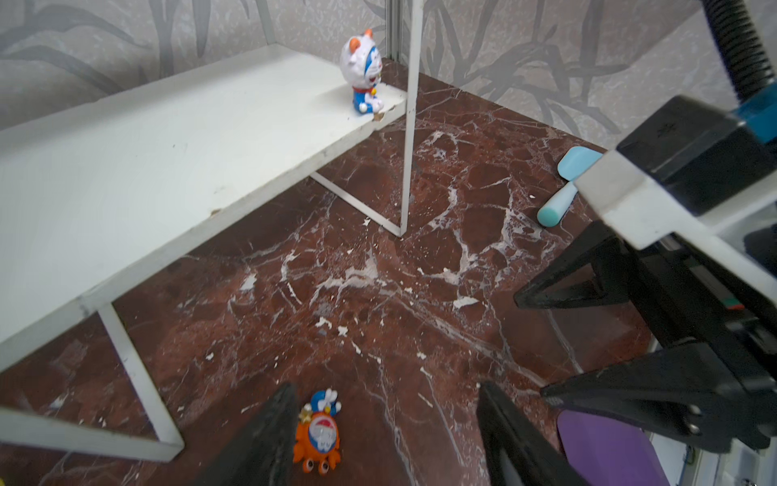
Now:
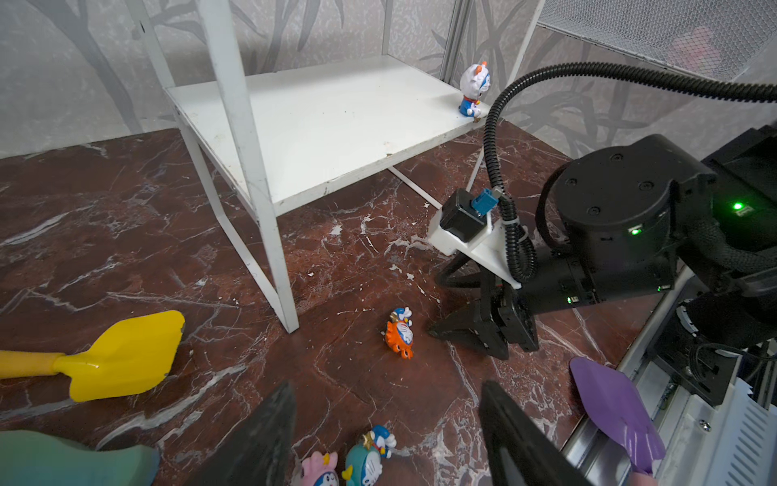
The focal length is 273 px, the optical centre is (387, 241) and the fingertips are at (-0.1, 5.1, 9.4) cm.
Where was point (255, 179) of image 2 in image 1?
out of view
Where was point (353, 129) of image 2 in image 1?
[178, 175]
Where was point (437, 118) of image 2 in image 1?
[320, 126]
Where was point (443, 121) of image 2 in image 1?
[327, 130]
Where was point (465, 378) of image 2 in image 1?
[414, 479]
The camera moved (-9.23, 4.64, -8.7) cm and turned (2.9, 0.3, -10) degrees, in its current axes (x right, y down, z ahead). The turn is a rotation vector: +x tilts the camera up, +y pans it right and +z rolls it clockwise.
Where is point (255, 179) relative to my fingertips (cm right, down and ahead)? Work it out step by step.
Same point in image 1: out of view, so can't triangulate
Estimated depth ≈ 15.9 cm
Right of the camera ≈ -7.7 cm
Down from the camera ≈ -3.4 cm
Offset = (right, down, depth) - fingertips = (-7.7, -3.4, 15.9) - (-0.1, 5.1, 9.4) = (-7.6, -8.5, 6.5) cm
If I closed now, would that point be between the fingertips? no
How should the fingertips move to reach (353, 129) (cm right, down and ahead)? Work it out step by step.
Same point in image 1: (178, 175)
Lens distortion: small
Without the rotation = (178, 175) rotated by (-2.9, -0.3, 10) degrees = (192, 154)
Shift in x = 192 - 353 = -161 px
Pixels from centre = 192 - 387 = -195 px
Depth = (focal length · move right - pixels from centre · move ahead) / shift = (273 · (-9.23) - (-195) · (-8.7)) / (-161) = (-2519.79 - 1696.5) / (-161) = -4216.29 / (-161) = 26.2 cm
Right of the camera ≈ -3.2 cm
Down from the camera ≈ -10.1 cm
Offset = (right, down, depth) - fingertips = (-3.2, -10.1, 26.2) - (-0.1, 5.1, 9.4) = (-3.1, -15.2, 16.8) cm
If I closed now, would that point be between the fingertips? no
